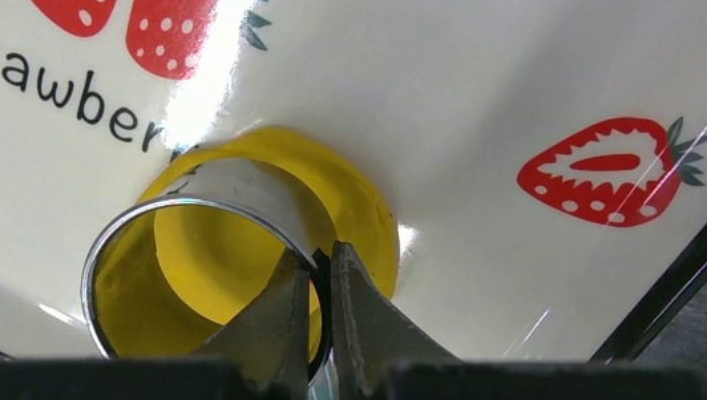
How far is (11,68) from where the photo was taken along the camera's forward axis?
0.17 m

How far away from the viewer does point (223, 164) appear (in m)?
0.15

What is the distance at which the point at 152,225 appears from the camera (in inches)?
6.35

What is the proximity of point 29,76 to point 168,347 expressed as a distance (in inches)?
3.68

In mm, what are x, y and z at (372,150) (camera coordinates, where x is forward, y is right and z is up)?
(162, 5, 14)

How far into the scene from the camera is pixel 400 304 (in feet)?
0.59

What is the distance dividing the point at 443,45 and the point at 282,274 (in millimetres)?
73

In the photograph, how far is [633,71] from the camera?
0.14 metres

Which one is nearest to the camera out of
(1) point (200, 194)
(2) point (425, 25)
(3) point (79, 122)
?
(1) point (200, 194)

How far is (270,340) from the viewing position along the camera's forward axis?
84 millimetres

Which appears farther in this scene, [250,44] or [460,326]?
[460,326]

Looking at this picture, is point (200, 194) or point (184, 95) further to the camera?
point (184, 95)

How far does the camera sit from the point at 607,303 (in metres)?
0.17

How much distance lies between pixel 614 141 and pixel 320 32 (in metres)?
0.08

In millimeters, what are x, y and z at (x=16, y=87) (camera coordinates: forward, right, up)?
(173, -105, 35)

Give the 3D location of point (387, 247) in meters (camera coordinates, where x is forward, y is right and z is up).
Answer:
(0.167, 0.010, -0.014)

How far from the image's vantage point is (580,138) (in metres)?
0.15

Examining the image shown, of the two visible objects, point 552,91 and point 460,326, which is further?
point 460,326

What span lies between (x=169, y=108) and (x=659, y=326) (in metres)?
0.15

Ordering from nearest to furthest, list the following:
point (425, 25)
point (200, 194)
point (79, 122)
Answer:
point (200, 194) < point (425, 25) < point (79, 122)

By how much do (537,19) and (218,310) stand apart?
0.12 metres

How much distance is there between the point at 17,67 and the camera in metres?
0.17

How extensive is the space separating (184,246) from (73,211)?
0.05 metres
